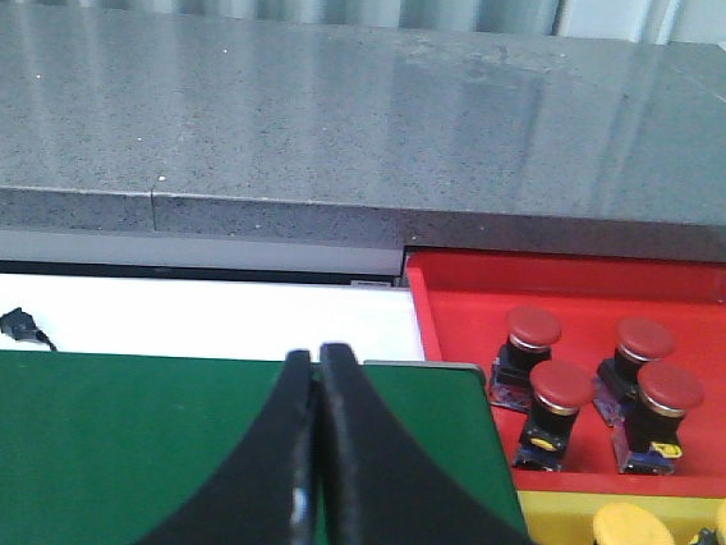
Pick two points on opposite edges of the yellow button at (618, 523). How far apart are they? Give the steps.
Actual span ≈ 3.7 cm
Edge pixels: (593, 523), (662, 523)
Span in pixels = 662 - 593 = 69 px
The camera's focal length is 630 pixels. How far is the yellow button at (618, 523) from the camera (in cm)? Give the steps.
Depth = focal length * actual span / span in pixels = 630 * 3.7 / 69 = 33.8 cm
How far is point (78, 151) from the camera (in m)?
0.58
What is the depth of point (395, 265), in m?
0.58
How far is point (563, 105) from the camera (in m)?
0.77
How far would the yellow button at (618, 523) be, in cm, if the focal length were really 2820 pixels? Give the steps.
Depth = focal length * actual span / span in pixels = 2820 * 3.7 / 69 = 151.2 cm
